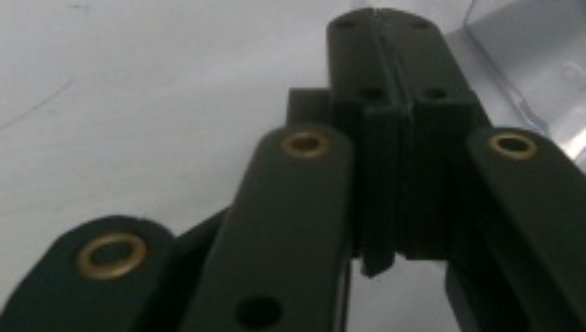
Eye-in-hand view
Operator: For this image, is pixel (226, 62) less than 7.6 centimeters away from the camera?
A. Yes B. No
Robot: B
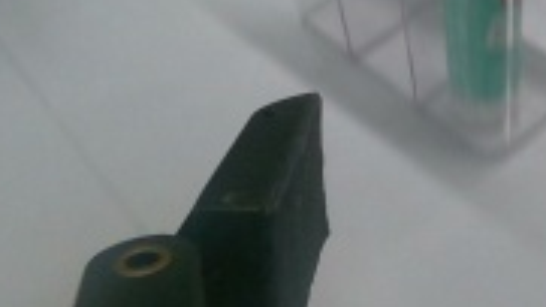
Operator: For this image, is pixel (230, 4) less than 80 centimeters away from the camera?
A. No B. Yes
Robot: B
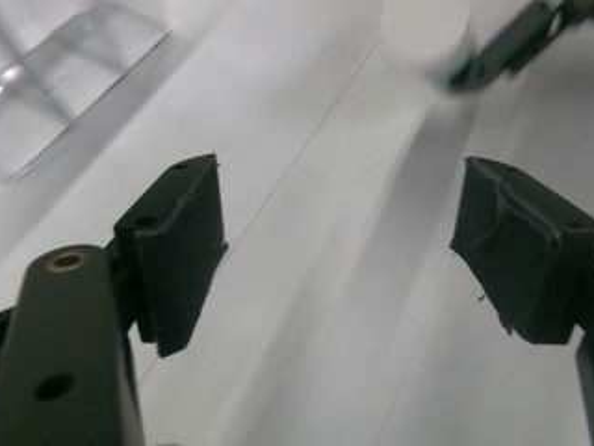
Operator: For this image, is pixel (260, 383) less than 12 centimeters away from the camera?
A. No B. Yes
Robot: A
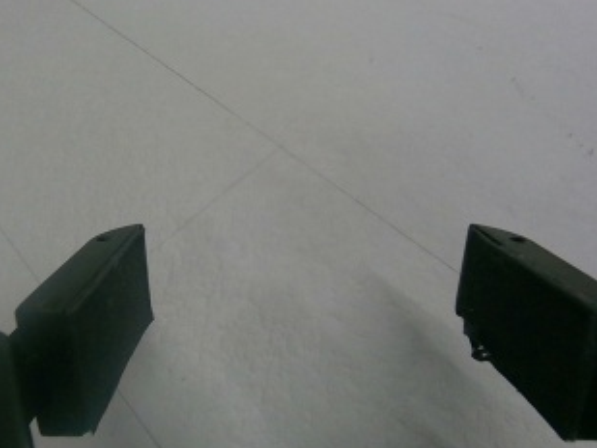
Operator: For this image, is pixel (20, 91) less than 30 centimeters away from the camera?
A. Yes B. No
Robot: A
